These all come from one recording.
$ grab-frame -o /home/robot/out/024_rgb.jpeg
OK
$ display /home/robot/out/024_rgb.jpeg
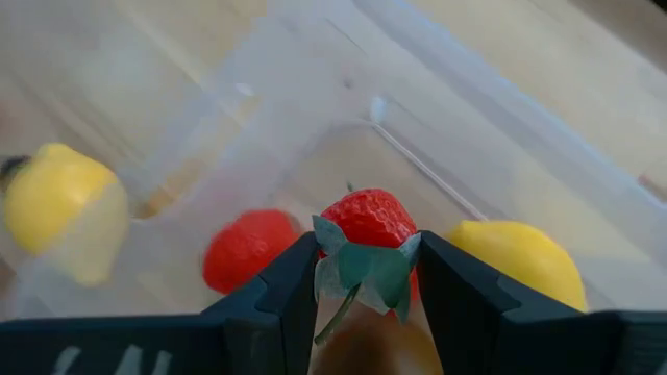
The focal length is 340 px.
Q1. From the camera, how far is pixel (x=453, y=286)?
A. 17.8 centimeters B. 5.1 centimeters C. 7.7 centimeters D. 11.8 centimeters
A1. C

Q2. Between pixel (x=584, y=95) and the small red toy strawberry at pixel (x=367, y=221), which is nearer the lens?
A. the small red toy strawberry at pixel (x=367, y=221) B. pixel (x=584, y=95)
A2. A

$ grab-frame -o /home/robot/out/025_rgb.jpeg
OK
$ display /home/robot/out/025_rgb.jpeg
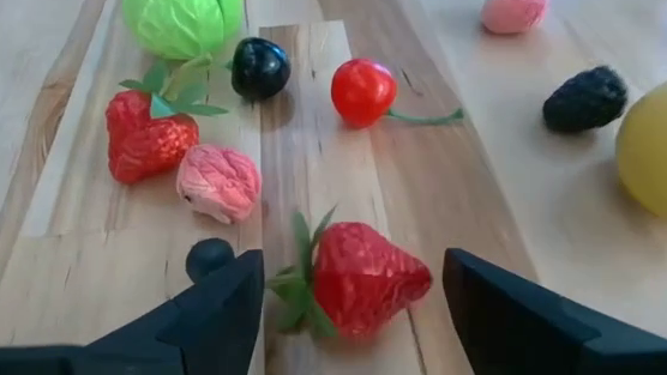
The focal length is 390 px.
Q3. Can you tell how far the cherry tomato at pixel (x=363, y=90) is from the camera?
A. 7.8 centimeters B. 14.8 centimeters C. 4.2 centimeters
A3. B

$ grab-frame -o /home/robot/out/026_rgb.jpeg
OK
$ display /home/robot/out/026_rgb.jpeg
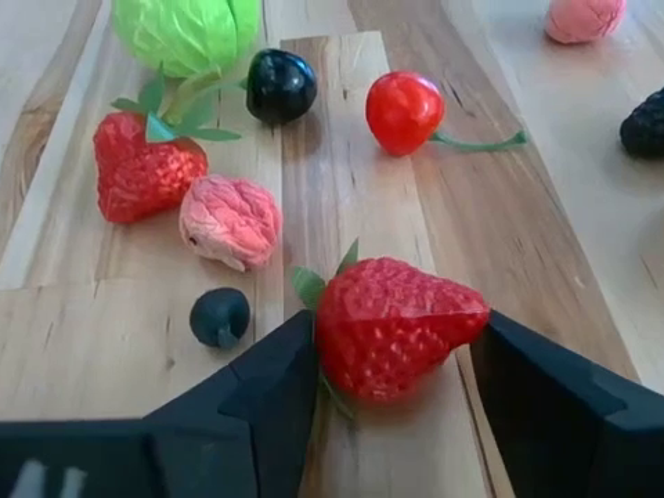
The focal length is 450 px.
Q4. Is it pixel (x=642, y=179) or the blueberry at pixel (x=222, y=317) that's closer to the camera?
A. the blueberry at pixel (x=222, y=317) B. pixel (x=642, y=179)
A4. A

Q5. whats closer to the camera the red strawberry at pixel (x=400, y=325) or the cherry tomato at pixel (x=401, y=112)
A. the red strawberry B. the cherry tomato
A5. A

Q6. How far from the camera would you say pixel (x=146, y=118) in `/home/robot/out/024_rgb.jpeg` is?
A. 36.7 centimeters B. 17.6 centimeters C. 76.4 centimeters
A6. B

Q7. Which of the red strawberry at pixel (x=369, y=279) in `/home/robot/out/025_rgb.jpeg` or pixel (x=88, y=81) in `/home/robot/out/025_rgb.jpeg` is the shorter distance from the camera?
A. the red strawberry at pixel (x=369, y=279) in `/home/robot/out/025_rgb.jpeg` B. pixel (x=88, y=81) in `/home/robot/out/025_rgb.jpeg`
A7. A

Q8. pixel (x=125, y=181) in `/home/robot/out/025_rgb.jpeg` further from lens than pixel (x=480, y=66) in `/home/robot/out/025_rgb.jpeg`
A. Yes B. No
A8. B

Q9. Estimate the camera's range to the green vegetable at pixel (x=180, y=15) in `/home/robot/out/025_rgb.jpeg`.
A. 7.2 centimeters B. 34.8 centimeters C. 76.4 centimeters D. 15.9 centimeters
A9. D

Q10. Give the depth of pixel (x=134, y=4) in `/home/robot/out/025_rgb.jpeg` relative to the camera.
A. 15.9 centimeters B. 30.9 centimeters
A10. A

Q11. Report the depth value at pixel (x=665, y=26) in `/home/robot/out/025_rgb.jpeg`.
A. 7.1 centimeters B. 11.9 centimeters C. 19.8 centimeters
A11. C

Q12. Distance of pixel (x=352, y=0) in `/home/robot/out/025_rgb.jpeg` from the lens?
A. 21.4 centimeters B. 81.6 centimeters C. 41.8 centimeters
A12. A

